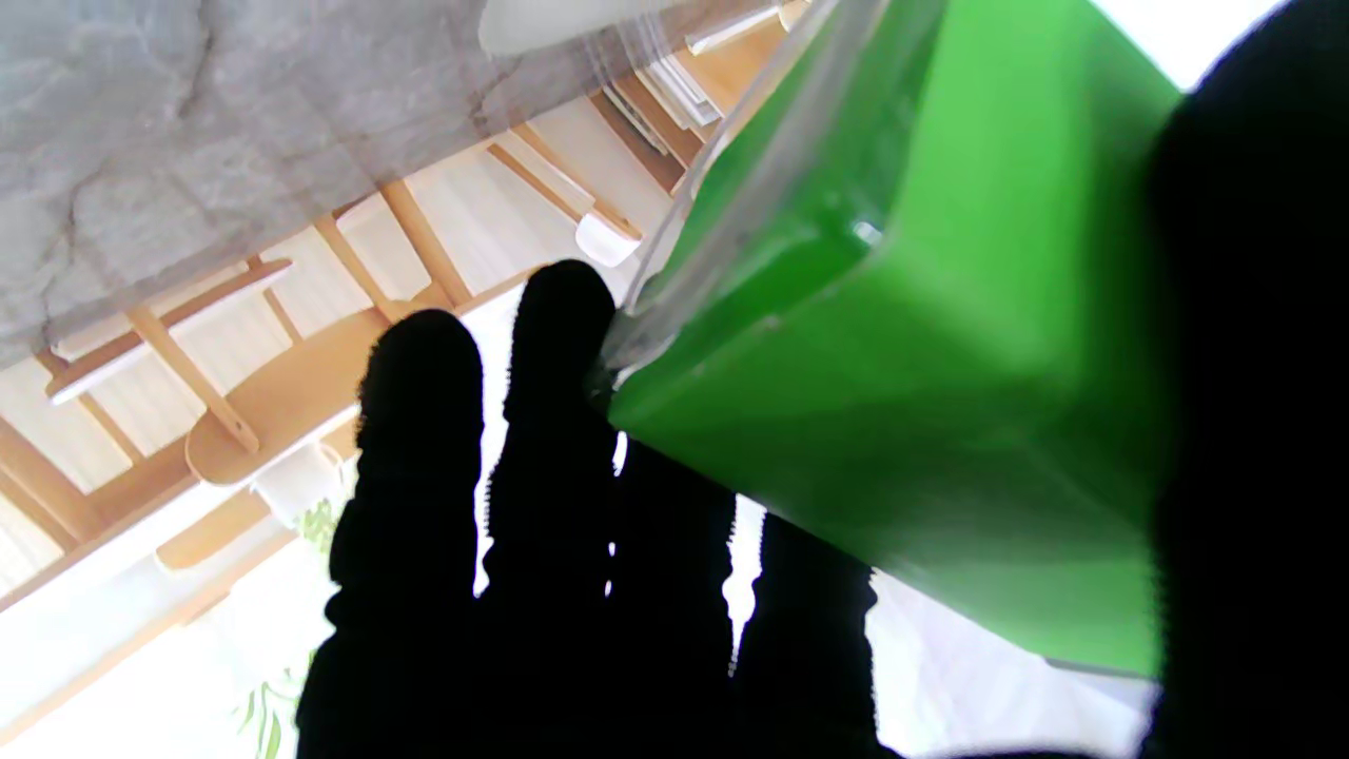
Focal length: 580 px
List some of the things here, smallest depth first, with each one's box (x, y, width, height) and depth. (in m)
- wooden shelf: [0, 417, 105, 130]; 0.325 m
- green plant: [234, 499, 109, 260]; 0.333 m
- wooden shelf: [46, 259, 246, 145]; 0.343 m
- wooden shelf: [156, 489, 114, 82]; 0.348 m
- white plastic object: [252, 443, 94, 84]; 0.366 m
- wooden shelf: [185, 308, 204, 178]; 0.381 m
- wooden shelf: [380, 180, 92, 127]; 0.426 m
- white plastic object: [575, 212, 66, 56]; 0.472 m
- wooden shelf: [589, 92, 95, 102]; 0.512 m
- wooden shelf: [613, 75, 90, 95]; 0.525 m
- white plastic object: [686, 5, 93, 51]; 0.568 m
- wooden shelf: [676, 20, 110, 94]; 0.569 m

